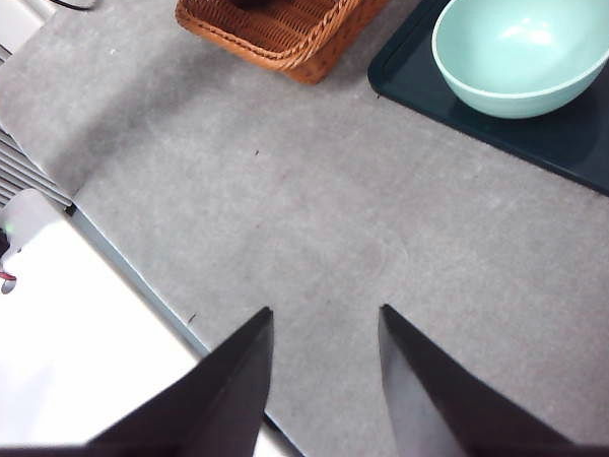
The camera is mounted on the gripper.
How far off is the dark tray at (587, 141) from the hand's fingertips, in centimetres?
28.2 cm.

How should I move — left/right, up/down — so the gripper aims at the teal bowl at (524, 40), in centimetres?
You'd go 16.1 cm to the right and 6.7 cm up.

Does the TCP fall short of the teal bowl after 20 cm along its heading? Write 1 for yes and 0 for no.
1

